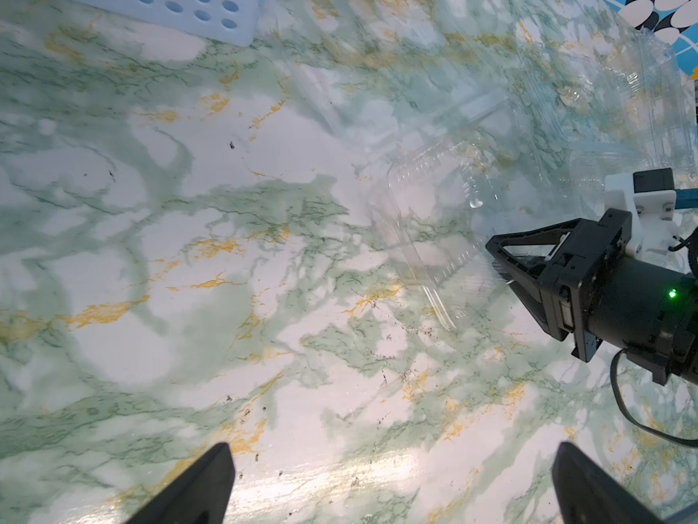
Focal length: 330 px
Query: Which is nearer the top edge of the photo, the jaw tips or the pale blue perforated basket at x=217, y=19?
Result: the pale blue perforated basket at x=217, y=19
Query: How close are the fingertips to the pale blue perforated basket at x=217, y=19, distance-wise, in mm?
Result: around 279 millimeters
